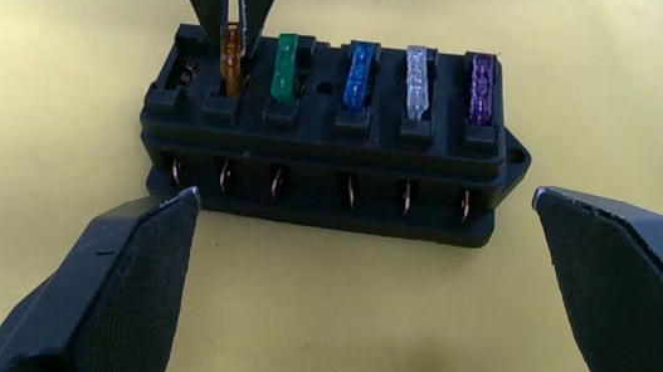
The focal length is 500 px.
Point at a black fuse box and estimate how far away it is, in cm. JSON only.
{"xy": [311, 162], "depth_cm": 12.3}
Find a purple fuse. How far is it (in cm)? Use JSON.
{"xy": [484, 62], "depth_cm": 12.9}
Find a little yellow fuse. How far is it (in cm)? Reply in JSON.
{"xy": [283, 84], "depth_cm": 12.2}
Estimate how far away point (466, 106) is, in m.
0.125
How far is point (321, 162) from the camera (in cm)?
12.3
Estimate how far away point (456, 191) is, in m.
0.125
